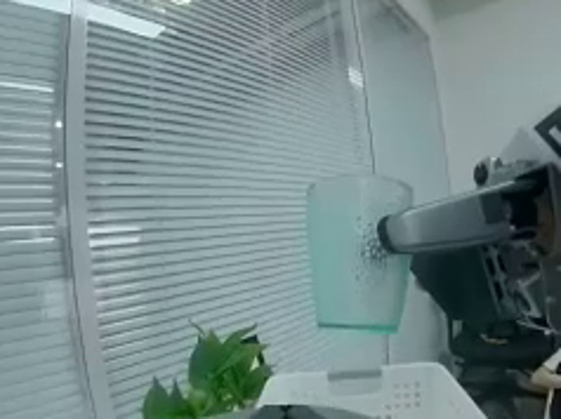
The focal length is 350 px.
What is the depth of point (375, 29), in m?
1.56
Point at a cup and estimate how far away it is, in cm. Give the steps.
Location: (357, 278)
Endpoints: (359, 175), (359, 330)
Size in the image = 330 - 175 = 155 px
Real size ~ 9.7 cm
Depth = focal length * real size / size in the image = 350 * 9.7 / 155 = 21.9 cm
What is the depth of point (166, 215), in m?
0.71
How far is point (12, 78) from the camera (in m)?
0.48
